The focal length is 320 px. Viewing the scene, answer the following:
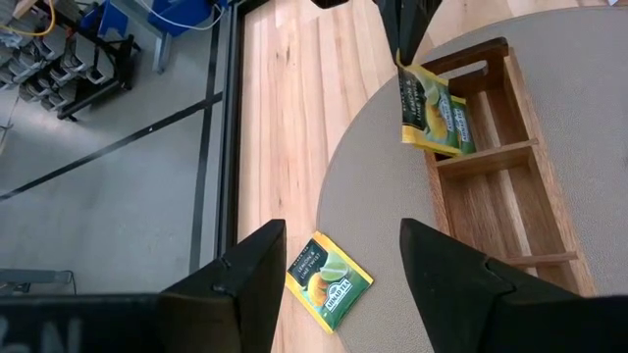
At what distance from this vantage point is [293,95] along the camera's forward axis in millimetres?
415

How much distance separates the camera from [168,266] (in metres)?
1.667

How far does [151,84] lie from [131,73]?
0.408m

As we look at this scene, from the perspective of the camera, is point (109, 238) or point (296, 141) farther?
point (109, 238)

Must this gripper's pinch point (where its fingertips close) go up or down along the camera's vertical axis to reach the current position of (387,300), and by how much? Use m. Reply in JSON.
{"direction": "down", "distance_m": 0.087}

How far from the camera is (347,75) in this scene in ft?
1.248

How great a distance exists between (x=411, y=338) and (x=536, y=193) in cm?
15.0

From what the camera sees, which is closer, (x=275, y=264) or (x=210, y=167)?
(x=275, y=264)

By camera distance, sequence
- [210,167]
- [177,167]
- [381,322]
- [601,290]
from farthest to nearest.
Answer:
[177,167]
[210,167]
[381,322]
[601,290]

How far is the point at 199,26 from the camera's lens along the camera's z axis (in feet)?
7.567

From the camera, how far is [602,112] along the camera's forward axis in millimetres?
242

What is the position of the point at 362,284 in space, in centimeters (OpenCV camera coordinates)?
(4.2, 9.6, 28.9)

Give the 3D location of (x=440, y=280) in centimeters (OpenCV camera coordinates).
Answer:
(3.1, 2.5, 7.9)

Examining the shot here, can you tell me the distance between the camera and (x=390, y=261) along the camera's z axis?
11.31 inches

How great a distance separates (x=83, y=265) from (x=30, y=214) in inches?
46.59

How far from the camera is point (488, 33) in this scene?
0.308 metres

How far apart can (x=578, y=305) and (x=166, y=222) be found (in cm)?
197.3

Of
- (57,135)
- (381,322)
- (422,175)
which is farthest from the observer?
(57,135)

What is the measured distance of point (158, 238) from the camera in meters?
1.777

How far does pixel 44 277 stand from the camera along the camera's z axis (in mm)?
2014

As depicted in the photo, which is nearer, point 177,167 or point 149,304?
point 149,304

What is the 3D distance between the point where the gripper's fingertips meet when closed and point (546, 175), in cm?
17.1

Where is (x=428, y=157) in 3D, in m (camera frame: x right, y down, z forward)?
(0.087, -0.017, 0.246)

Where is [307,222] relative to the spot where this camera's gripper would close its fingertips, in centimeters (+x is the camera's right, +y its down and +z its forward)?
(-2.0, 2.7, 23.5)

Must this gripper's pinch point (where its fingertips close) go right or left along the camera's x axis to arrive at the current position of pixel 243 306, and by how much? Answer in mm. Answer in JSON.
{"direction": "left", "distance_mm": 25}

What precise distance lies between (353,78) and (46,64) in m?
2.831
